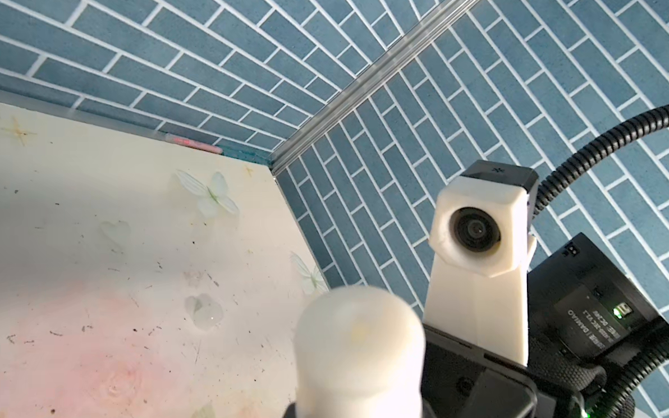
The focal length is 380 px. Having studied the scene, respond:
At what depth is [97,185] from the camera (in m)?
0.458

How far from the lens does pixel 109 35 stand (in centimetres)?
45.3

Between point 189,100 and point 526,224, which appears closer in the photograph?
point 526,224

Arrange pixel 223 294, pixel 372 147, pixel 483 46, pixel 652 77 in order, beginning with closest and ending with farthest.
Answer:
1. pixel 223 294
2. pixel 652 77
3. pixel 483 46
4. pixel 372 147

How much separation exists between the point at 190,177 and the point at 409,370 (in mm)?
587

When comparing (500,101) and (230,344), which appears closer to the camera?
(230,344)

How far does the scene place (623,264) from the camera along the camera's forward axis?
22.97 inches

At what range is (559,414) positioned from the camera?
0.159 metres

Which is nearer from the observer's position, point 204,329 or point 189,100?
point 204,329

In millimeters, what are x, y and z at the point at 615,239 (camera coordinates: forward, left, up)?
(590, -459, -46)

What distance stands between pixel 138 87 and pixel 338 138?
0.402 m

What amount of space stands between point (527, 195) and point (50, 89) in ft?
1.818

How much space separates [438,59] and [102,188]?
60.2 centimetres

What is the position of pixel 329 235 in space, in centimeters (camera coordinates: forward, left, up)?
(82.9, 0.8, -5.6)

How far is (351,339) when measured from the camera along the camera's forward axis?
67 millimetres

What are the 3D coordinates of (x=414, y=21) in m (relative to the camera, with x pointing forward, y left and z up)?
(0.714, -0.156, 0.339)

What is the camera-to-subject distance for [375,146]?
30.88 inches

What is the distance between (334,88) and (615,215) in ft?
1.799

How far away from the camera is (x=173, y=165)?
58.2 cm

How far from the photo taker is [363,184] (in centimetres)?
79.4

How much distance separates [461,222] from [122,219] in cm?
42.8

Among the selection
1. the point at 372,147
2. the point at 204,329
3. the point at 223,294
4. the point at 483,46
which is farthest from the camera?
the point at 372,147

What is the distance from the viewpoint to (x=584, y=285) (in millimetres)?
203
